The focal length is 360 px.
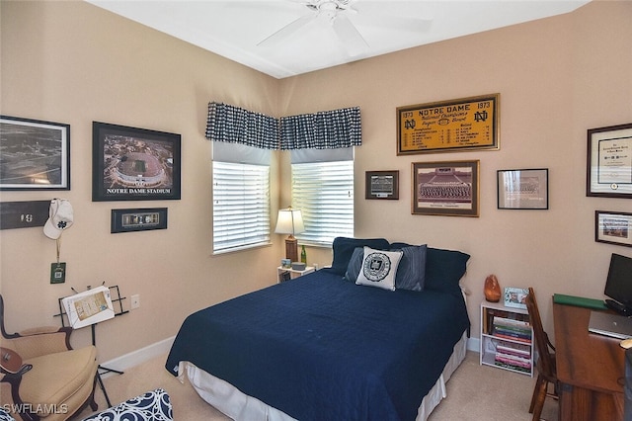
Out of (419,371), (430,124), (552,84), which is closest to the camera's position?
(419,371)

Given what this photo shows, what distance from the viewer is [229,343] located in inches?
89.0

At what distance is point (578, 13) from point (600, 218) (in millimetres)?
1608

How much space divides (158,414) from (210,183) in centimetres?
236

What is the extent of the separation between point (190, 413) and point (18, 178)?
6.37 feet

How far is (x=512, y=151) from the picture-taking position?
3.16m

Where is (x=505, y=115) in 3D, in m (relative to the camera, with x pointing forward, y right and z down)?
(3.18, 1.66, -0.84)

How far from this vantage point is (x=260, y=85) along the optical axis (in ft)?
14.1

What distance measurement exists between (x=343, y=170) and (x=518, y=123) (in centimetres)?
180

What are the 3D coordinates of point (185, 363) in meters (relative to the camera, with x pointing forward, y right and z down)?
(2.59, -0.94, 1.09)

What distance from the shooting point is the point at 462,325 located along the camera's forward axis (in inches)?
117

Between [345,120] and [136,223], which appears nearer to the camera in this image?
[136,223]

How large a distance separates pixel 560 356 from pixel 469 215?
6.08 ft

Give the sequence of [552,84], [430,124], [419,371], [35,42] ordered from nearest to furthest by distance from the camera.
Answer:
[419,371] → [35,42] → [552,84] → [430,124]

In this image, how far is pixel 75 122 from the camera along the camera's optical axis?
106 inches

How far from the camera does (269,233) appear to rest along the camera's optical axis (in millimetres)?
4473

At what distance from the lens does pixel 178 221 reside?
11.3ft

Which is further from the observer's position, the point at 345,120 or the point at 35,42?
the point at 345,120

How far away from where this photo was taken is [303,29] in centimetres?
316

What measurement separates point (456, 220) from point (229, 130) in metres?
2.46

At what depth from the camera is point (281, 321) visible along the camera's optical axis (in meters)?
2.38

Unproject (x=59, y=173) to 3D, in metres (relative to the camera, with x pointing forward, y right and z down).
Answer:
(2.61, -1.84, -0.27)

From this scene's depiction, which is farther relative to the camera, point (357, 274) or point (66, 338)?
point (357, 274)
